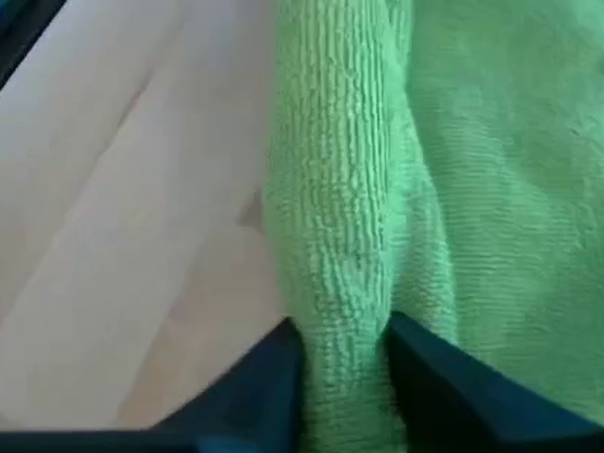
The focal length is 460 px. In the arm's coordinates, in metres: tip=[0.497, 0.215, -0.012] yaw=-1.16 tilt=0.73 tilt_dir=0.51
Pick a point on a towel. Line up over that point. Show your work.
Towel: pixel (340, 306)
Where the gripper would land: (349, 335)
Gap right in the image ~ -0.002 m
Gap up in the image ~ 0.004 m
Image right, in the arm's axes = (cos(yaw), sin(yaw)) = (cos(-1.16), sin(-1.16)) = (0.399, -0.917)
Image up, in the arm's axes = (-sin(yaw), cos(yaw)) = (0.917, 0.399)
Move = gap right * image right + gap up * image up = -0.002 * (0.399, -0.917) + 0.004 * (0.917, 0.399) = (0.003, 0.003) m
Goal = tip + move = (0.497, 0.215) + (0.003, 0.003) = (0.500, 0.218) m
Length of the move = sqrt(0.003**2 + 0.003**2) = 0.004 m
Lined up to begin with (within 0.02 m)? 0.004 < 0.02, so yes
